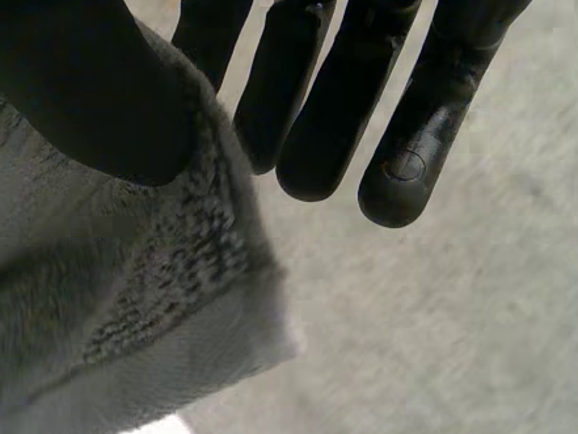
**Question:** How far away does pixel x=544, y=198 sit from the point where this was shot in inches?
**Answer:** 26.4 inches.

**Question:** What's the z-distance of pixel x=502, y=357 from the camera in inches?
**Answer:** 26.3 inches.

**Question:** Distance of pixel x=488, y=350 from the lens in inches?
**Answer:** 26.5 inches.

